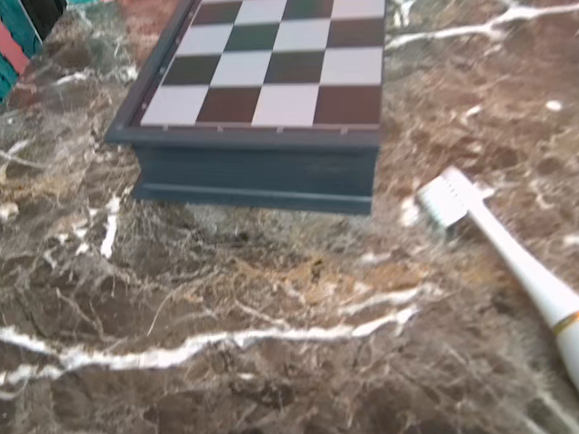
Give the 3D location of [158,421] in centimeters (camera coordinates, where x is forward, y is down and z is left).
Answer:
(14.8, 7.3, 5.0)

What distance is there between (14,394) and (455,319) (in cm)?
18.1

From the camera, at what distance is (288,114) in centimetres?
19.4

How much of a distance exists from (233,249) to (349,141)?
6.8 cm

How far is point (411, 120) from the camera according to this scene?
241 millimetres

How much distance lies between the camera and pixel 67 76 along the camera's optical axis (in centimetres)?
31.1

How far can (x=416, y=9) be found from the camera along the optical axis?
311mm

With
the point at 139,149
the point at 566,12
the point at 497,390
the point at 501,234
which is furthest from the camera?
the point at 566,12

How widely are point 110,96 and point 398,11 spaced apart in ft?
0.674

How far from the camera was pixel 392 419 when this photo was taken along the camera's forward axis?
14.6 cm

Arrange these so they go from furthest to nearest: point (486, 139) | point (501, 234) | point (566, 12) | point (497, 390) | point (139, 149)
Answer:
1. point (566, 12)
2. point (486, 139)
3. point (139, 149)
4. point (501, 234)
5. point (497, 390)

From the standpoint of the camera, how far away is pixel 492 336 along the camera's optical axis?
0.163 meters

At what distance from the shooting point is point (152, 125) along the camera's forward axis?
197 millimetres

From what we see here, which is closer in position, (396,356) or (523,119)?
(396,356)

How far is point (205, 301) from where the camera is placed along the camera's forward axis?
179 mm

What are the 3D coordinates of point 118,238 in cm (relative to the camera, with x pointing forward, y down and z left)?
(20.6, 1.0, 8.8)

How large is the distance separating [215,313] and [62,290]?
7.9 cm

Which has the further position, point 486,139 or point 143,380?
point 486,139

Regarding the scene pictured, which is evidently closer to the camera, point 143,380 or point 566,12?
point 143,380

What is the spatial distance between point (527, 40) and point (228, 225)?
20.6 centimetres

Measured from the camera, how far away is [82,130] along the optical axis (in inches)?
10.50

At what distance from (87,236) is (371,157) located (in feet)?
0.474

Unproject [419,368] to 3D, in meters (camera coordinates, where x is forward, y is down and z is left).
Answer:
(0.157, 0.052, -0.046)
